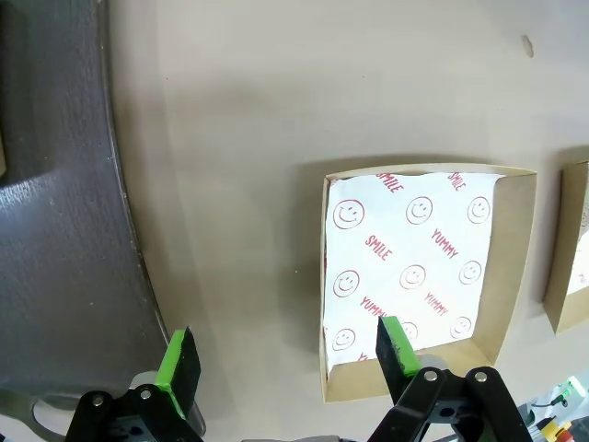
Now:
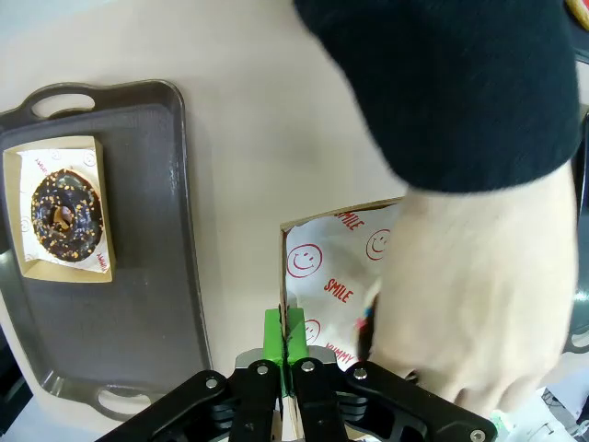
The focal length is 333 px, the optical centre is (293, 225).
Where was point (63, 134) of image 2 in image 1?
out of view
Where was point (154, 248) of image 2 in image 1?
[58, 133]
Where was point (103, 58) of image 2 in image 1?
out of view
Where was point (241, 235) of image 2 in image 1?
[208, 79]
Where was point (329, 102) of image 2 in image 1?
out of view
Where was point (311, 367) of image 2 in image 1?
on the gripper
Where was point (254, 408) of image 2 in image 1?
on the gripper
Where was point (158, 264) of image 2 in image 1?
[66, 163]
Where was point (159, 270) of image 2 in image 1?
[68, 173]
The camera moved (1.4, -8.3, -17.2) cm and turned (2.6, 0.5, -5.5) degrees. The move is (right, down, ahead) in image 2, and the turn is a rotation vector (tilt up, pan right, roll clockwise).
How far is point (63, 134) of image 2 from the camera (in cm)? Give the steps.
Match in image 1: out of view, so can't triangulate
Depth by eye ≈ 28.8 cm
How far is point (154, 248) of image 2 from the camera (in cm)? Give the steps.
Match in image 1: (58, 133)
Lens distortion: too large to triangulate
Depth by eye ≈ 32.7 cm
